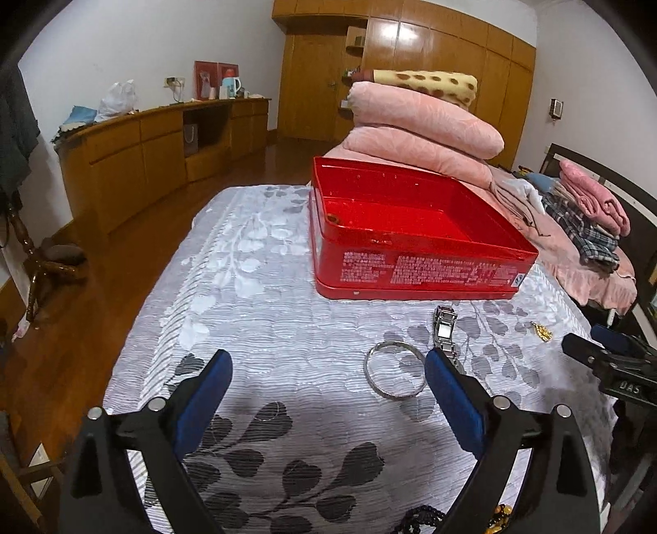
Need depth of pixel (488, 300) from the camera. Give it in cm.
Approximately 24.2 cm.
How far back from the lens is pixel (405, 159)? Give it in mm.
About 866 mm.
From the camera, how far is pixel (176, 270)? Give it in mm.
Depth: 218 mm.
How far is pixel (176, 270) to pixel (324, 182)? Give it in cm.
Roughly 25.0 cm.
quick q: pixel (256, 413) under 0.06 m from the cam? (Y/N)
N
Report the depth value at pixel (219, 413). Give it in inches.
5.0 in or so.
